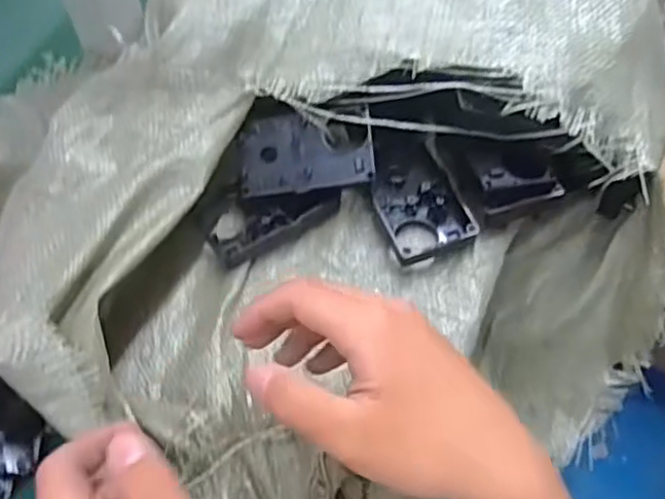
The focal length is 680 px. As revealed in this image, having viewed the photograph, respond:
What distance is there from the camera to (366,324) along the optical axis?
12.31 inches

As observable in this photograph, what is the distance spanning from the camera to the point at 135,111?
1.584ft

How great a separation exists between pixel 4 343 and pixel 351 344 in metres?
0.201

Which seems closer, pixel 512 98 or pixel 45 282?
pixel 45 282

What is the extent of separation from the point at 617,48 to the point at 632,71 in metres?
0.020

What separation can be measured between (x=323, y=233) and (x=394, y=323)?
211 mm

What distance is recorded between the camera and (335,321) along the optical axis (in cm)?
31.7

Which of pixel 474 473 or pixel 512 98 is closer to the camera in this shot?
pixel 474 473

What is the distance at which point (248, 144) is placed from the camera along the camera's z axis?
50.6cm

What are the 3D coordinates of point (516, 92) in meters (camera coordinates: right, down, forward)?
(0.133, -0.113, 0.497)

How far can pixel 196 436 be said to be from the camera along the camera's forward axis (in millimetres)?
386

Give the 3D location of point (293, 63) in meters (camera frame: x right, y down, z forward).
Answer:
(-0.029, -0.136, 0.501)

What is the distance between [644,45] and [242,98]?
0.992 ft

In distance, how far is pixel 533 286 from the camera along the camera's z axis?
590 mm

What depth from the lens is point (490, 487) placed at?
0.982 feet

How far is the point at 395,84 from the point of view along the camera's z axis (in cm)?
49.9

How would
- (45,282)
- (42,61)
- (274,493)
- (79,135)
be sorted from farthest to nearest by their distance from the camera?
1. (42,61)
2. (79,135)
3. (45,282)
4. (274,493)

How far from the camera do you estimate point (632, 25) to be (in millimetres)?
517

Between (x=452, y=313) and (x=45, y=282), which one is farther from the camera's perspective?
(x=452, y=313)

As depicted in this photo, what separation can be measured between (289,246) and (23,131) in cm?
23.0

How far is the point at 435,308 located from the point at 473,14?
22.2 cm

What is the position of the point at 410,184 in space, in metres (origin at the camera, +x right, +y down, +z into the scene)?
(0.061, -0.050, 0.533)

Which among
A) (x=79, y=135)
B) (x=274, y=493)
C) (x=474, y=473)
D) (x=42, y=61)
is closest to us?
(x=474, y=473)
